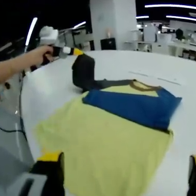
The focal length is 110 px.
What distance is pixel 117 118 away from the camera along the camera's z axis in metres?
0.292

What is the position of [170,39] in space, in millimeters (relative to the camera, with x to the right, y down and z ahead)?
(1531, -1393, 1831)

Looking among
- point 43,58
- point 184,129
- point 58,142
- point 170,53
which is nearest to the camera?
point 184,129

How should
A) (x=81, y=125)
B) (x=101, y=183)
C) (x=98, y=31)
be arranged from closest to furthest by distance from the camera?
(x=101, y=183) < (x=81, y=125) < (x=98, y=31)

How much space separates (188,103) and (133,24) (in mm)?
3399

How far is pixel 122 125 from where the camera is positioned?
0.876 ft

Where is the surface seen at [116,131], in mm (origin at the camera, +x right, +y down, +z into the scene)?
(42, 81, 258)

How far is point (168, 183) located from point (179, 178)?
0.024m

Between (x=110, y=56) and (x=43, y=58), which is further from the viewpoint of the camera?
(x=110, y=56)

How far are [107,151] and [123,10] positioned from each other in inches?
132.67

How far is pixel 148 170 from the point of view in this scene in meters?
0.153

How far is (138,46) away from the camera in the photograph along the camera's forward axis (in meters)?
2.857

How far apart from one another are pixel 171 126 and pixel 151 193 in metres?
0.172

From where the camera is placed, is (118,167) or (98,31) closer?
(118,167)

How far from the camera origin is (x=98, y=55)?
1.223 metres

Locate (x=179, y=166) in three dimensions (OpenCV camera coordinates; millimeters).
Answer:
(147, 134, 133)

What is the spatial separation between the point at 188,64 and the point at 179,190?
0.827 metres

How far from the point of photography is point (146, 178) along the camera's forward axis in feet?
0.465

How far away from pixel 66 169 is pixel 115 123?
168 mm

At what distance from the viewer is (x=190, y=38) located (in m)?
3.378

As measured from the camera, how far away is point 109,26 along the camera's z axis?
2.521 meters

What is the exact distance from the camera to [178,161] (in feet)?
0.471

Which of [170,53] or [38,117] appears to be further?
[170,53]
